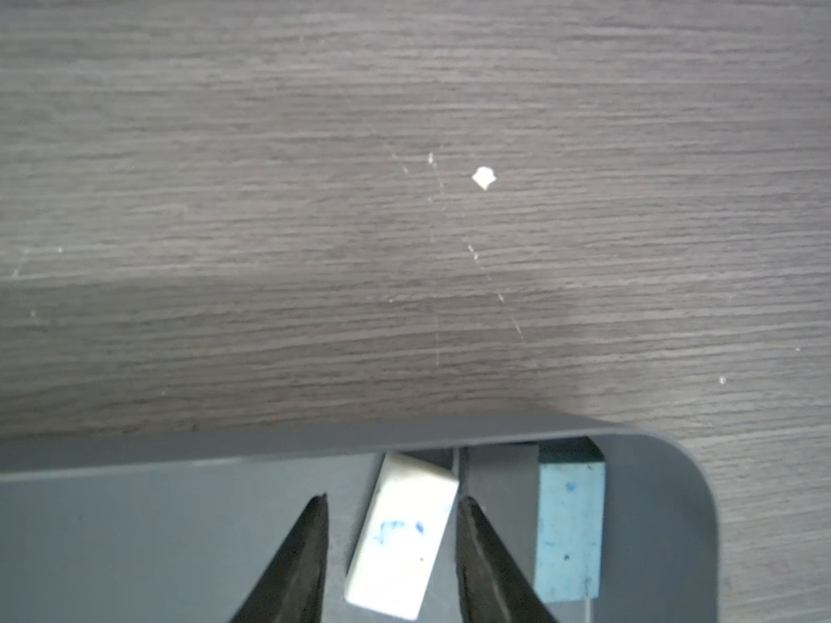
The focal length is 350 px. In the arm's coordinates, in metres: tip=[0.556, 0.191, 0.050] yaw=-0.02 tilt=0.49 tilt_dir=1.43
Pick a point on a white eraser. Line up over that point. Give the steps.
White eraser: at (404, 539)
Spot straight below the gripper: (399, 469)
Gap right in the image: about 0.000 m
Gap up in the image: about -0.014 m
Image right, in the arm's axes = (cos(yaw), sin(yaw)) = (cos(-0.02), sin(-0.02)) = (1.000, -0.020)
Image up, in the arm's axes = (-sin(yaw), cos(yaw)) = (0.020, 1.000)
Move = gap right * image right + gap up * image up = 0.000 * (1.000, -0.020) + (-0.014) * (0.020, 1.000) = (0.000, -0.014) m
New position = tip + move = (0.556, 0.191) + (0.000, -0.014) = (0.556, 0.177) m
Length of the move = sqrt(0.000^2 + (-0.014)^2) = 0.014 m
Lined up before the move (within 0.02 m)? 0.014 < 0.02, so yes
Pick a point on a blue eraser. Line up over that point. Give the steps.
Blue eraser: at (567, 528)
Spot straight below the gripper: (399, 469)
Gap right in the image: about 0.055 m
Gap up in the image: about -0.016 m
Image right, in the arm's axes = (cos(yaw), sin(yaw)) = (cos(-0.02), sin(-0.02)) = (1.000, -0.020)
Image up, in the arm's axes = (-sin(yaw), cos(yaw)) = (0.020, 1.000)
Move = gap right * image right + gap up * image up = 0.055 * (1.000, -0.020) + (-0.016) * (0.020, 1.000) = (0.055, -0.017) m
New position = tip + move = (0.556, 0.191) + (0.055, -0.017) = (0.611, 0.174) m
Length of the move = sqrt(0.055^2 + (-0.017)^2) = 0.058 m
Lined up before the move (within 0.02 m)? 0.058 >= 0.02, so no
